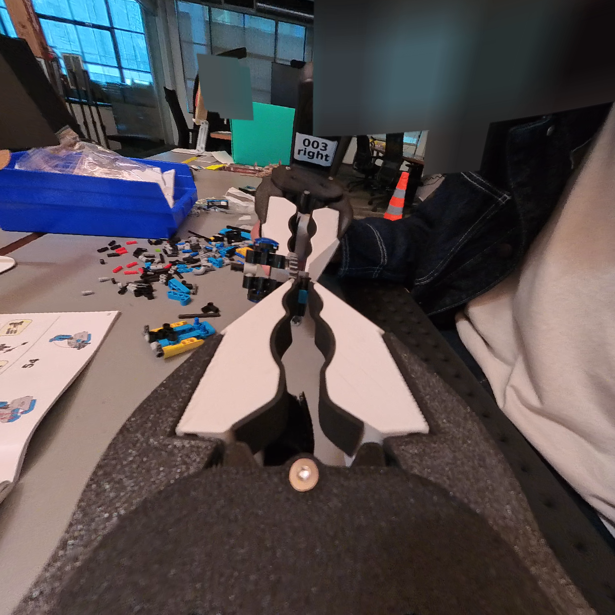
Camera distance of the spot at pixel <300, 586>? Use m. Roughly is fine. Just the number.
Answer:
0.04
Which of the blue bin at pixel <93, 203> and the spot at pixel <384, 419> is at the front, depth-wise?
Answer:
spot at pixel <384, 419>
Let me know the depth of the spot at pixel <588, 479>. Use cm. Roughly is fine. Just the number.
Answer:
24
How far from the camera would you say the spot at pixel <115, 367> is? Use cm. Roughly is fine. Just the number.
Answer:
24
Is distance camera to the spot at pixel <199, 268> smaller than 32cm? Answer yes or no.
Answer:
No.
